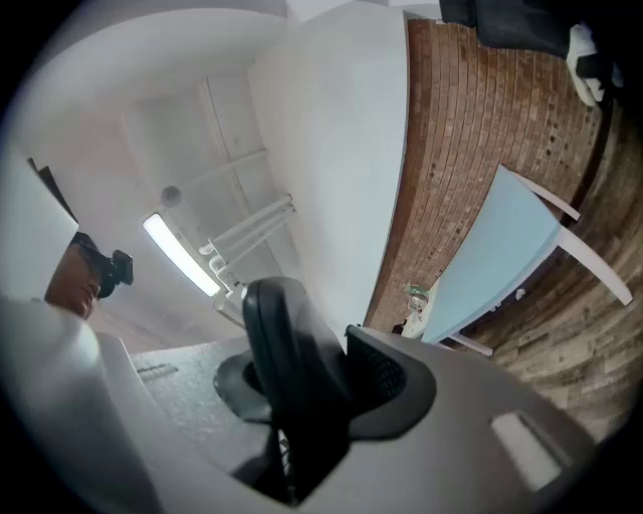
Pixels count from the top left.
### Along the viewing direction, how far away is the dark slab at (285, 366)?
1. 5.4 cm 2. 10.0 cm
1

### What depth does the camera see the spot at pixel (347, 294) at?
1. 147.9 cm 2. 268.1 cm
2

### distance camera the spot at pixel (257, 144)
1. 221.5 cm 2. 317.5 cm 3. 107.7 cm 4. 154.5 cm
4

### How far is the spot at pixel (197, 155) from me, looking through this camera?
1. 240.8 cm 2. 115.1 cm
2

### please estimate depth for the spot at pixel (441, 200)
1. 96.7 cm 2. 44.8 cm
1

